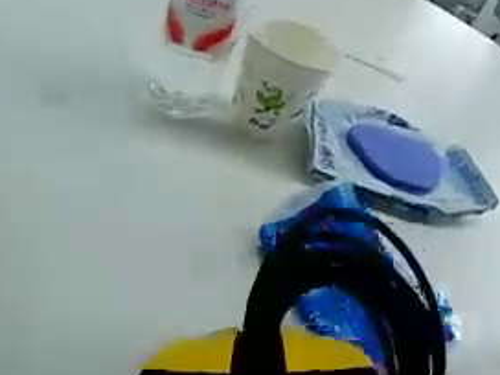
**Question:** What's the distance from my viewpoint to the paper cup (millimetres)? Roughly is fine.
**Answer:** 256

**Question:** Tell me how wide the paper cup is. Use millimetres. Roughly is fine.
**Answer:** 60

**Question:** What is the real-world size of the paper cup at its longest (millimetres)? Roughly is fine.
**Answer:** 95

